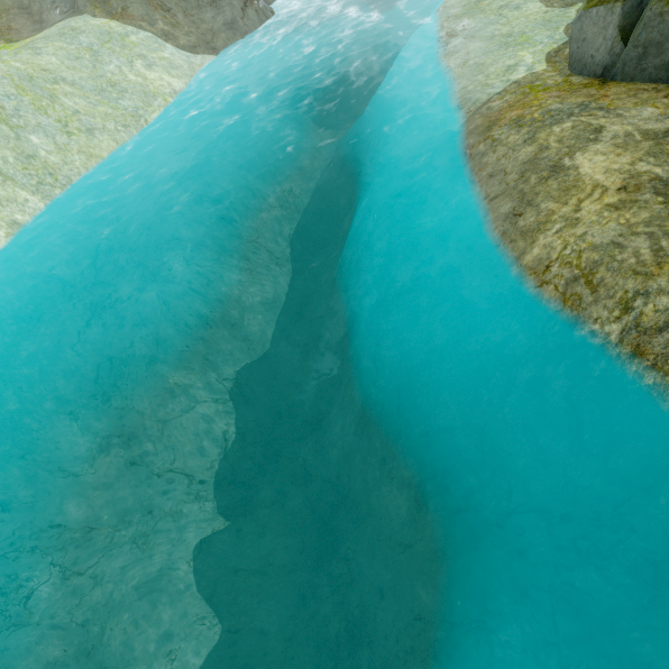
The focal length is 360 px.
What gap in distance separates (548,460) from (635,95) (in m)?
8.64

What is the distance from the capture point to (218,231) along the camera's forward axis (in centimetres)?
1674

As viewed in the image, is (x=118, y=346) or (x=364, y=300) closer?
(x=364, y=300)

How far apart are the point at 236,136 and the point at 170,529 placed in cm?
1812

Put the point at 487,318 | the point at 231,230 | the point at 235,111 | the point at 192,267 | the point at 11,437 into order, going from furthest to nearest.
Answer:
the point at 235,111
the point at 231,230
the point at 192,267
the point at 11,437
the point at 487,318

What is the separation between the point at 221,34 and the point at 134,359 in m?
20.6

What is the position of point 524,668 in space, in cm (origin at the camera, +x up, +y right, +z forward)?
(-549, 313, 585)

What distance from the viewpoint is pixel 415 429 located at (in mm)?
9339

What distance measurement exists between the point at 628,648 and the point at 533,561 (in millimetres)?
1625

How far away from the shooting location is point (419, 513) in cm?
953

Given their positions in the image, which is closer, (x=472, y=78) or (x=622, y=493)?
(x=622, y=493)

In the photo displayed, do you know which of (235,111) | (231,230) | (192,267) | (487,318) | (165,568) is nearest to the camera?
(487,318)

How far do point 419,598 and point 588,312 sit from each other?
25.7 ft

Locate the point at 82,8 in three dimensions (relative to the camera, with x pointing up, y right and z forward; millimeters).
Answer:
(18573, -14327, 20769)

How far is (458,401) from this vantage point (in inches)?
329

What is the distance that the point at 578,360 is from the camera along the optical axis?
21.4ft

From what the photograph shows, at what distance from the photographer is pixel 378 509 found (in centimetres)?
1167

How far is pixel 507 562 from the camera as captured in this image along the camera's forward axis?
703cm

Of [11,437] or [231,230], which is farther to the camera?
[231,230]

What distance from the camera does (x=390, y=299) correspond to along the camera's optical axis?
10.3 meters

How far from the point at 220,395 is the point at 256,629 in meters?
8.00

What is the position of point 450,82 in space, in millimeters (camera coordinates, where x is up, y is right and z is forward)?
(8964, 4141, 12640)

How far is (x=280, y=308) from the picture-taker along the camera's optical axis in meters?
16.7
